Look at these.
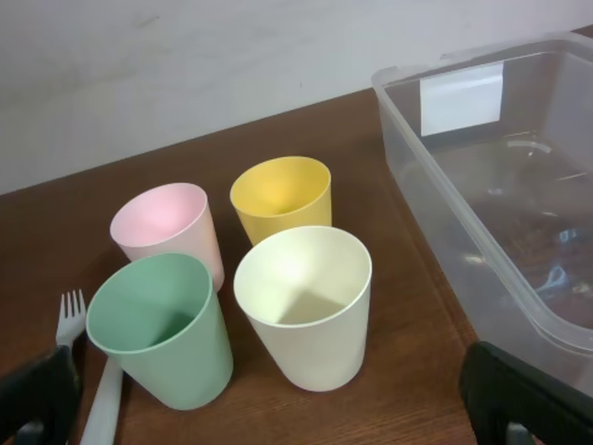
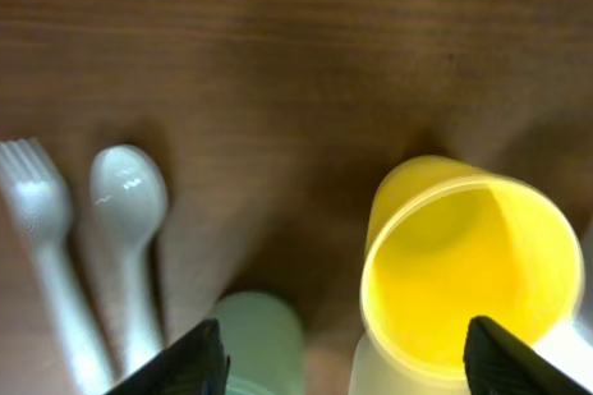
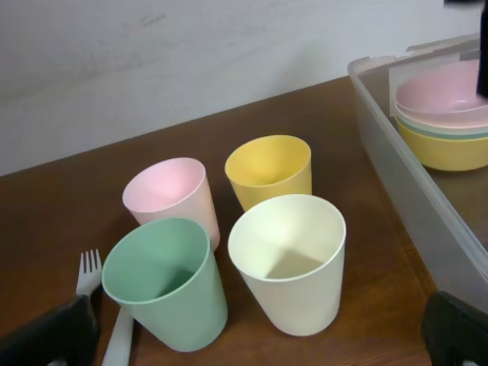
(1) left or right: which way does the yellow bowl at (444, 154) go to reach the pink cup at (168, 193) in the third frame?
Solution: left
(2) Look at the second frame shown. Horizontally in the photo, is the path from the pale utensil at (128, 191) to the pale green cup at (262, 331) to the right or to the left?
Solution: right
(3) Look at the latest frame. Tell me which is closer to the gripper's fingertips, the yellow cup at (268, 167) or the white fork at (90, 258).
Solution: the yellow cup
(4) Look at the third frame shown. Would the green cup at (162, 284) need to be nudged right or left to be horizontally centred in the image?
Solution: right
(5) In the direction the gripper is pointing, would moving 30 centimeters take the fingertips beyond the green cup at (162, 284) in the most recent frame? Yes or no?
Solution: yes
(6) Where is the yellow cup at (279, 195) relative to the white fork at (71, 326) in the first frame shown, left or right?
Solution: right
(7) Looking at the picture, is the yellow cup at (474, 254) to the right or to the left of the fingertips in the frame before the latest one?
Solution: right
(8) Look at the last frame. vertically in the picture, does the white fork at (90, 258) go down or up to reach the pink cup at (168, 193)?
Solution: up
